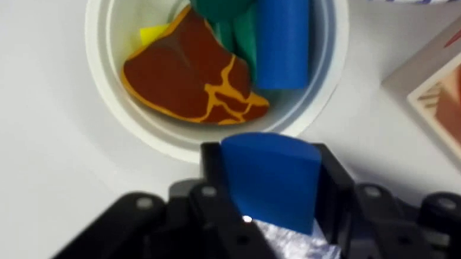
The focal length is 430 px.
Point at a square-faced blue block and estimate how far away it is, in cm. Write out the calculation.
Pixel: (271, 159)
Opposite edges: (262, 220), (273, 134)
Size in pixels = √((273 − 262)² + (220 − 134)²) = 87 px
Actual size ≈ 3.3 cm
Depth = focal length × actual size ÷ size in pixels = 430 × 3.3 ÷ 87 = 16.3 cm
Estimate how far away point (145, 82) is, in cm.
27.2
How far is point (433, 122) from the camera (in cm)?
24.7
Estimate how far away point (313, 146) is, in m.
0.162
